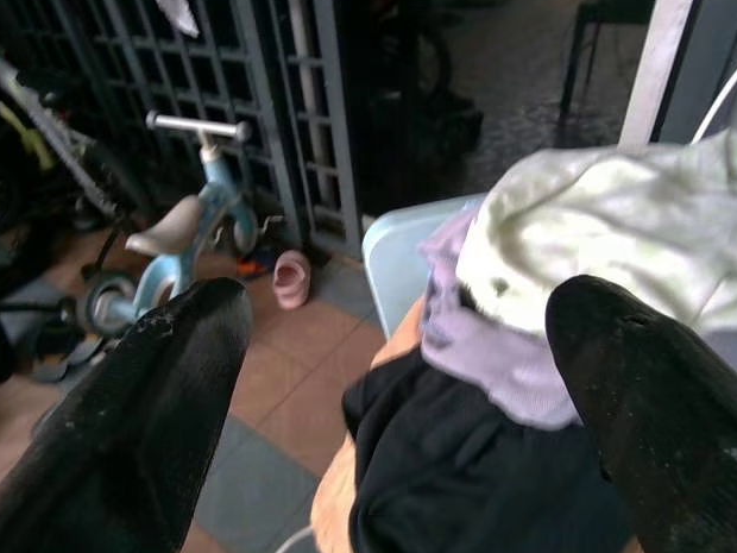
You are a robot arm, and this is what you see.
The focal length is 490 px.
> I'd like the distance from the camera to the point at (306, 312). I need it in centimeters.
121.7 cm.
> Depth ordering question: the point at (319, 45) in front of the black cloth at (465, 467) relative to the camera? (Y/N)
N.
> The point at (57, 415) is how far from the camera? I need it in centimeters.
6.1 cm.
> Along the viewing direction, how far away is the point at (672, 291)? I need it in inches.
10.2 in.
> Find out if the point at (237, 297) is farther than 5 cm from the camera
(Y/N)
Y.
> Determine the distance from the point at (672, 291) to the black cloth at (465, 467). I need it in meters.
0.150 m.
